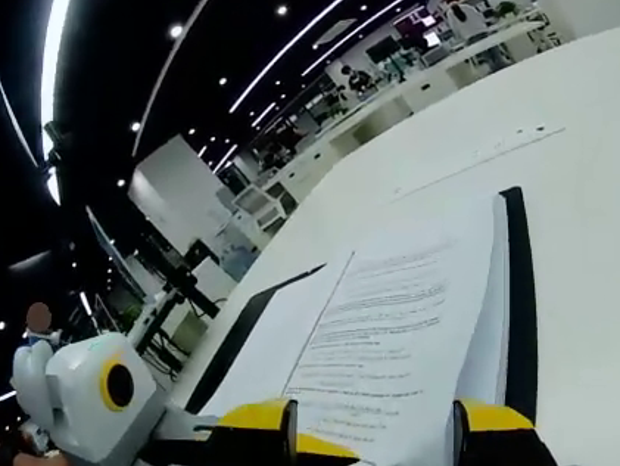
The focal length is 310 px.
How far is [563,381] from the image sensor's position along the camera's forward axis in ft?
0.315

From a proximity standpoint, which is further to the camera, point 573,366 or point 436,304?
point 436,304

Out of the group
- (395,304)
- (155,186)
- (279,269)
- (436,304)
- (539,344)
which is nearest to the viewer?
(539,344)

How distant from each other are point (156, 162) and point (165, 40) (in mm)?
2164

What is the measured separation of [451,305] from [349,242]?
0.253 metres

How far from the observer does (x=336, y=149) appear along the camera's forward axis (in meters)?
2.679

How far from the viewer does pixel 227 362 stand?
1.391 ft

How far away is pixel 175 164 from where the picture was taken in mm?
4622

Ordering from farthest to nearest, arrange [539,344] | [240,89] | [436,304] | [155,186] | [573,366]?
[240,89] → [155,186] → [436,304] → [539,344] → [573,366]

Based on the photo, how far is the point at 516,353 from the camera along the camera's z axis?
0.424 feet

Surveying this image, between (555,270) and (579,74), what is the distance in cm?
45.7

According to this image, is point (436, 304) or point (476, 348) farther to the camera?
point (436, 304)

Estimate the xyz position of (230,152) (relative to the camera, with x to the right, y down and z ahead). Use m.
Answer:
(-1.541, -1.531, 5.686)

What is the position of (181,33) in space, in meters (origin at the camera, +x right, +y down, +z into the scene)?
(-1.379, -2.015, 2.482)

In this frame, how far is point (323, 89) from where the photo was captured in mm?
5378

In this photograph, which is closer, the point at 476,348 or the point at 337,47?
the point at 476,348

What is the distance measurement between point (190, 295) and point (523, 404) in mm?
757

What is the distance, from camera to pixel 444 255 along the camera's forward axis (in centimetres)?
23.4

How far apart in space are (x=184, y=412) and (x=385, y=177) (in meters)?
0.503

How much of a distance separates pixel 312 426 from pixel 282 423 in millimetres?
139

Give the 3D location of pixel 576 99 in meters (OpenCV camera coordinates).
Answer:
(0.343, -0.200, 0.278)

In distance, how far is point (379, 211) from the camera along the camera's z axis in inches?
17.60

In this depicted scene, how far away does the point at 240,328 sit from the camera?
491mm
